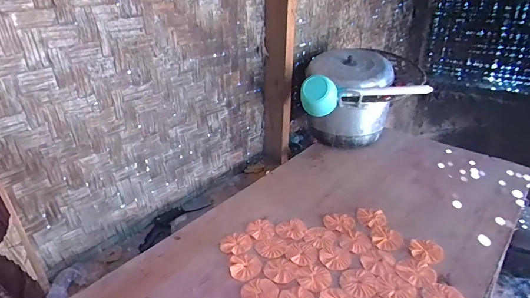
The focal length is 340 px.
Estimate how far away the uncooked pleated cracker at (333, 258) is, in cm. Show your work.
Edge pixels: (319, 258), (351, 258)
Real size ~ 7.5 cm
Size in pixels = 351 - 319 = 32 px
Distance from the camera = focal length * real size / size in pixels = 340 * 7.5 / 32 = 79.7 cm
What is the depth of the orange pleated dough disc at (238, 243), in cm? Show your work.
Edge pixels: (219, 244), (252, 243)
Real size ~ 8.0 cm
Size in pixels = sqrt((252 - 219)**2 + (244 - 243)**2) = 33 px
Distance from the camera = focal length * real size / size in pixels = 340 * 8.0 / 33 = 82.4 cm
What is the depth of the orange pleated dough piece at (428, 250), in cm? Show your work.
Edge pixels: (408, 246), (443, 256)
Real size ~ 8.6 cm
Size in pixels = sqrt((443 - 408)**2 + (256 - 246)**2) = 36 px
Distance from the camera = focal length * real size / size in pixels = 340 * 8.6 / 36 = 81.2 cm
